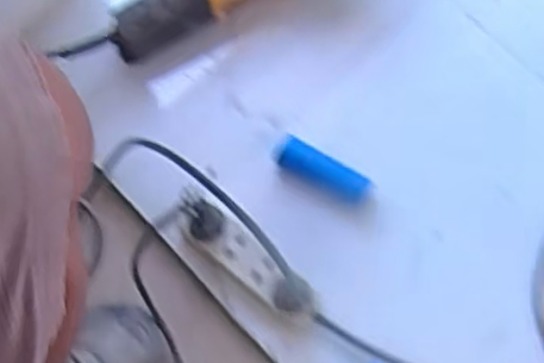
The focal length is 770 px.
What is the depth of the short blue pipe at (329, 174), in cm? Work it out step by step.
Endpoints: (278, 147), (369, 198)
Real span ~ 10.0 cm
Span in the image = sqrt((369 - 278)**2 + (198 - 147)**2) = 104 px
Depth = focal length * real span / span in the image = 770 * 10.0 / 104 = 74.0 cm
